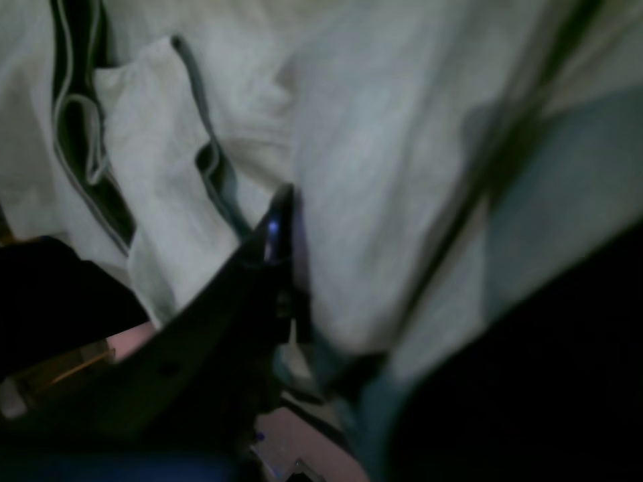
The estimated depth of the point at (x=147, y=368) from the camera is 56 mm.
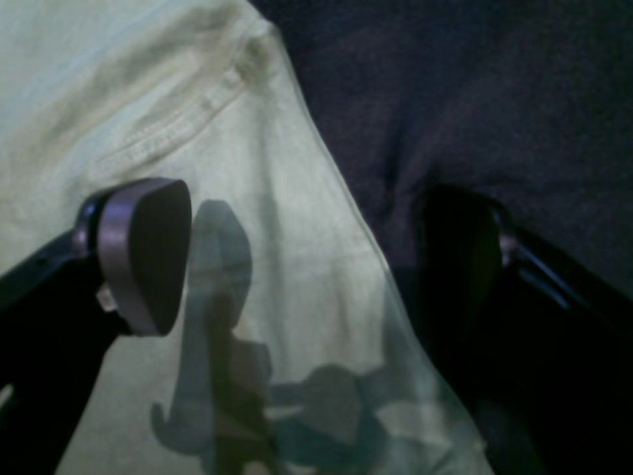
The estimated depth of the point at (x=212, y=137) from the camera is 131 mm.
